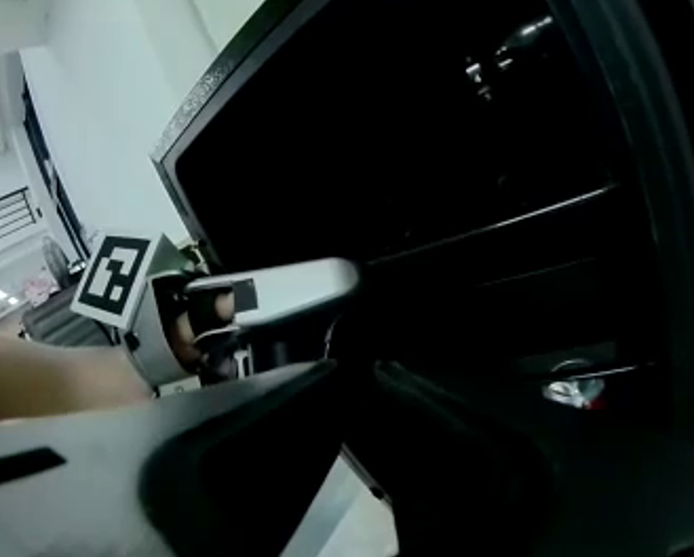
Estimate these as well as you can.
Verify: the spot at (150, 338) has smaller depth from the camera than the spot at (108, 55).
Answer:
Yes.
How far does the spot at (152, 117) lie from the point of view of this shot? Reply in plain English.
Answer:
Seen from the camera, the spot at (152, 117) lies at a depth of 0.861 m.
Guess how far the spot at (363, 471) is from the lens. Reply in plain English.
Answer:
From the lens, the spot at (363, 471) is about 0.367 m away.
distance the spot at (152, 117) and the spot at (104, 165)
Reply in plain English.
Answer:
The real-world distance between the spot at (152, 117) and the spot at (104, 165) is approximately 0.721 m.
